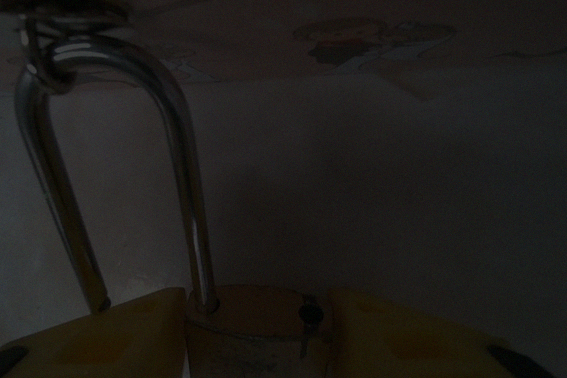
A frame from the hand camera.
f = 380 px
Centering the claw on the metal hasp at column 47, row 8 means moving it 2 cm to the left and 7 cm up.
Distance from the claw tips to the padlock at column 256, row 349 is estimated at 2 cm.
